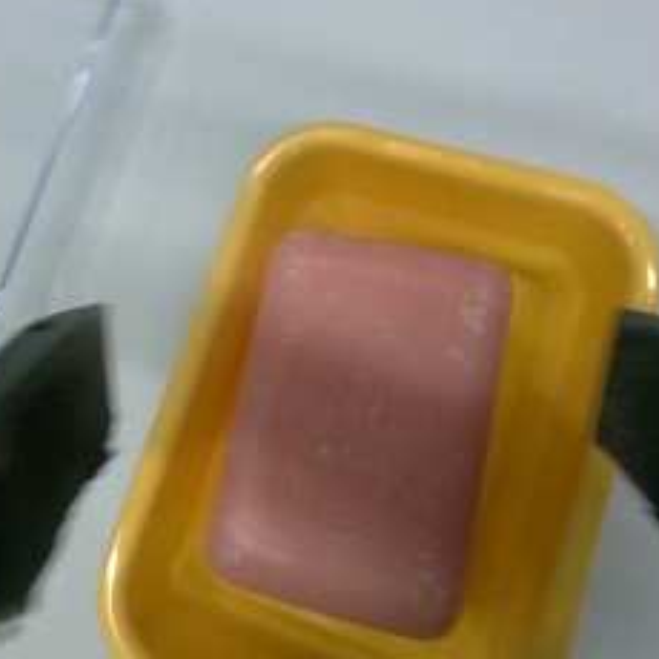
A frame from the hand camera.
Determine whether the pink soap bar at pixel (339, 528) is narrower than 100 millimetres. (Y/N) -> Y
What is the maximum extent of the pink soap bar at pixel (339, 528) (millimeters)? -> Approximately 74 millimetres
